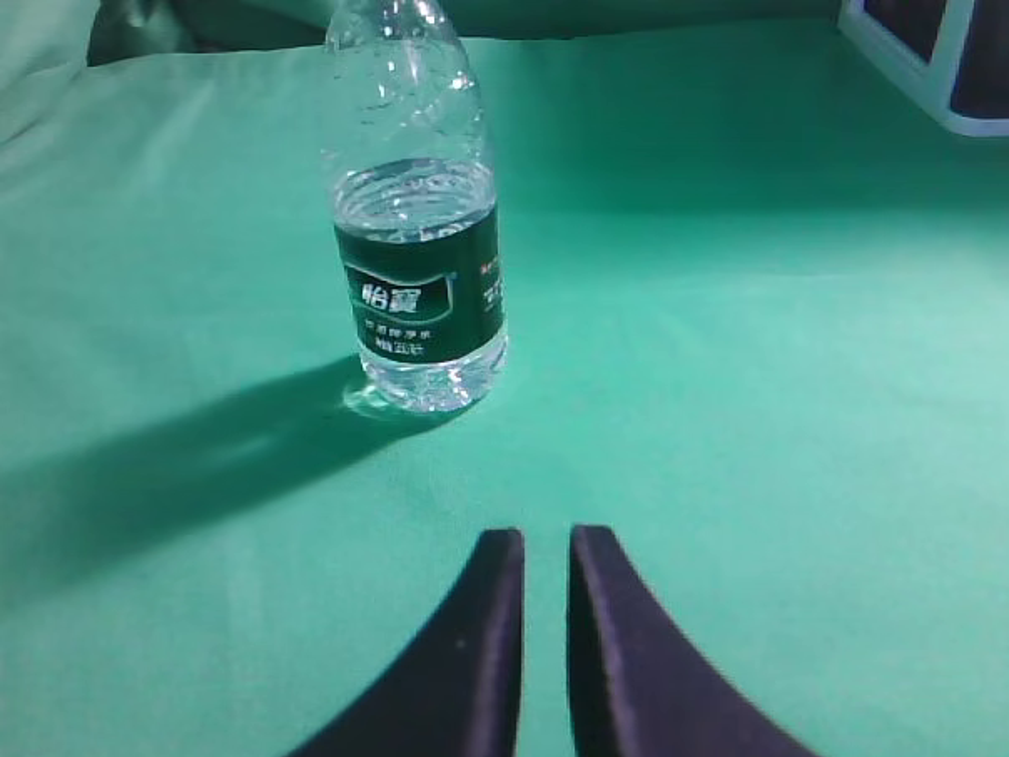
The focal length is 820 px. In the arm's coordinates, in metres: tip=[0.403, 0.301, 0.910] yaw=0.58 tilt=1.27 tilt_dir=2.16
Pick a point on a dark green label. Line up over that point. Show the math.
Dark green label: pixel (415, 251)
Spot straight below the gripper: below the picture
Gap right in the picture ~ -0.045 m
Gap up in the picture ~ 0.168 m
Picture right, in the arm's axes = (cos(yaw), sin(yaw)) = (cos(0.58), sin(0.58)) = (0.836, 0.548)
Picture up, in the arm's axes = (-sin(yaw), cos(yaw)) = (-0.548, 0.836)
Move = gap right * picture right + gap up * picture up = -0.045 * (0.836, 0.548) + 0.168 * (-0.548, 0.836) = (-0.130, 0.116) m
New position = tip + move = (0.403, 0.301) + (-0.130, 0.116) = (0.273, 0.417) m
Distance to move = sqrt((-0.130)**2 + 0.116**2) = 0.174 m
Already lined up (within 0.02 m)? 0.174 >= 0.02, so no
